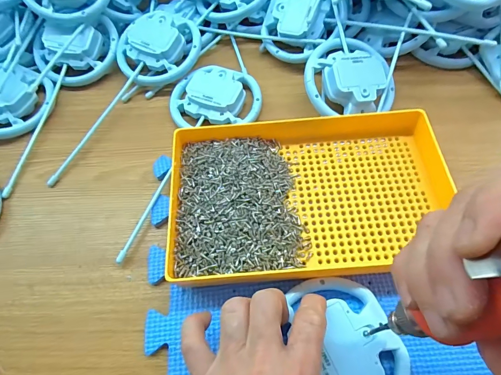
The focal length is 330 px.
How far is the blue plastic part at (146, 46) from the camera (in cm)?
38.5
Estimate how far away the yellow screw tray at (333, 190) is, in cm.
30.8
